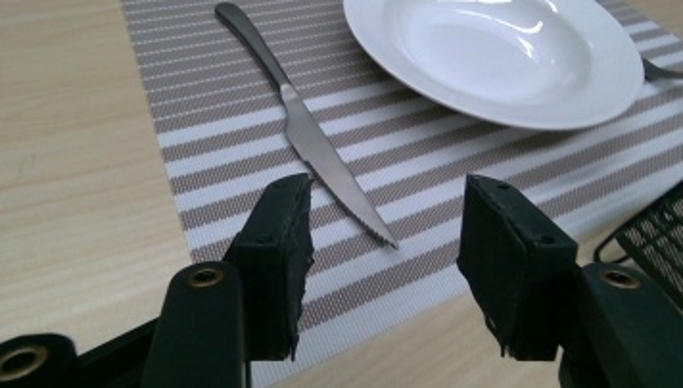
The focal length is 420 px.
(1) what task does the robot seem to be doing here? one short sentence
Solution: It seems to be setting or clearing a place setting on a table.
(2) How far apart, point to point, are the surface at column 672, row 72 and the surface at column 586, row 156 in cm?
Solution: 14.7 centimetres
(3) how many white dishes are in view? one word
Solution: One
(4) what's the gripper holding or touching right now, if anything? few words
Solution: Nothing, jaws are open and empty
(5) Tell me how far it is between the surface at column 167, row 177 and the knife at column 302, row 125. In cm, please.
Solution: 8.1 centimetres
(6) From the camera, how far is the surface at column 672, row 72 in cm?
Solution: 32.9 centimetres
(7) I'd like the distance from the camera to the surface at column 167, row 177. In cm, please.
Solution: 22.3 centimetres
